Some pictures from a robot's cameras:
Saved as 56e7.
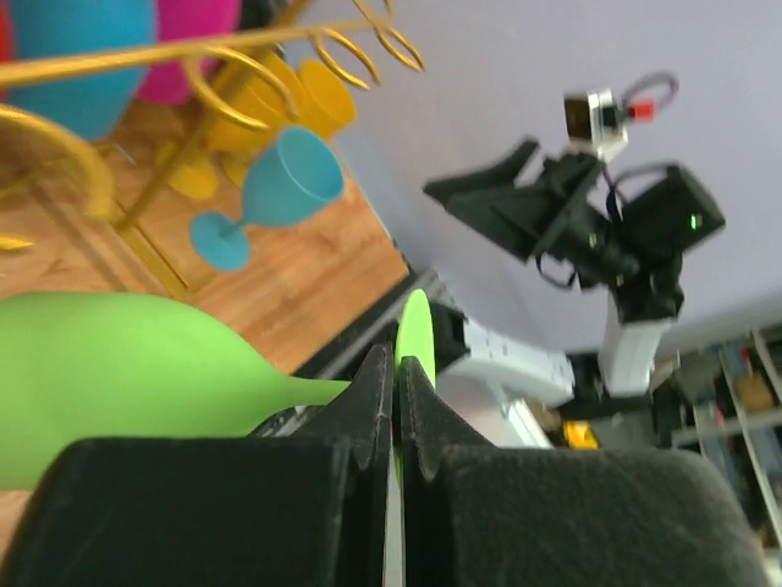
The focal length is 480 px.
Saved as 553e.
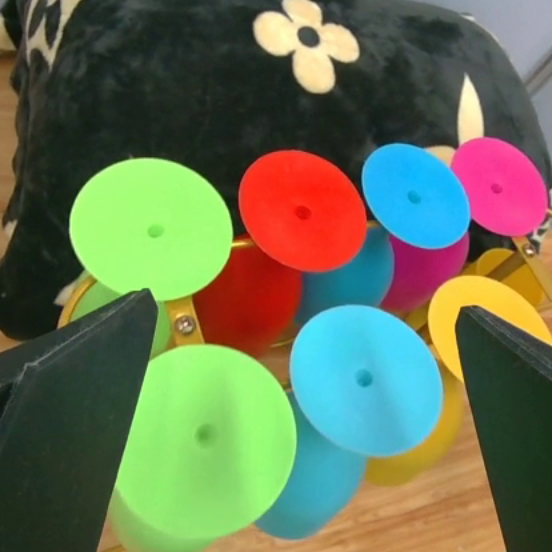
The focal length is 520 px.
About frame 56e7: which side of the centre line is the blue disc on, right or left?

left

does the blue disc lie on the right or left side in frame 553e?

right

